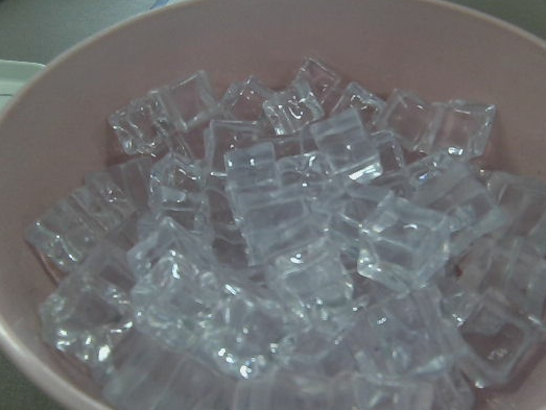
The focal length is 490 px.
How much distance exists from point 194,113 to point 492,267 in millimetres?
133

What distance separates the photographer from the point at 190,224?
0.572ft

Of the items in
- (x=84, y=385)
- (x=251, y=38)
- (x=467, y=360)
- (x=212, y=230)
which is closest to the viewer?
(x=84, y=385)

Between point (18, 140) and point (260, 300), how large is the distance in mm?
95

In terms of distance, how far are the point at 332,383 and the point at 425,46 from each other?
6.09 inches

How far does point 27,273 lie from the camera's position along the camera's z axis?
140mm

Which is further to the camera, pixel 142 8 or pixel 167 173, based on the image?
pixel 142 8

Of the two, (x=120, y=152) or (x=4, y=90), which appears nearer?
(x=120, y=152)

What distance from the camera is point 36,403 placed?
0.619ft

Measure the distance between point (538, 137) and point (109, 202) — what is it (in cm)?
15.9

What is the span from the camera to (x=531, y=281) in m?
0.16

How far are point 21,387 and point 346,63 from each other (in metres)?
0.20

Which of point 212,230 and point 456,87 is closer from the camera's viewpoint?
point 212,230

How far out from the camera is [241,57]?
8.89 inches

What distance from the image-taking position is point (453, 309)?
15.5 cm

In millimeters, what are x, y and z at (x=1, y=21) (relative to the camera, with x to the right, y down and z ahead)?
(-228, -154, 413)

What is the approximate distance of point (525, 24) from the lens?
1.266ft

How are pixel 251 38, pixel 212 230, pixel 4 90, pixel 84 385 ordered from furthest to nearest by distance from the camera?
pixel 4 90
pixel 251 38
pixel 212 230
pixel 84 385

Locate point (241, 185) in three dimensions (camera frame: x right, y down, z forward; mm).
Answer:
(-12, -7, 183)

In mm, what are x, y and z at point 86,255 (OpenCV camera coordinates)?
(-59, 16, 154)

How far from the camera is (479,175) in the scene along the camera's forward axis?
20.2 cm

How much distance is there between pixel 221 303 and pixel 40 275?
0.193 feet

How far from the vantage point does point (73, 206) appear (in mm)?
157
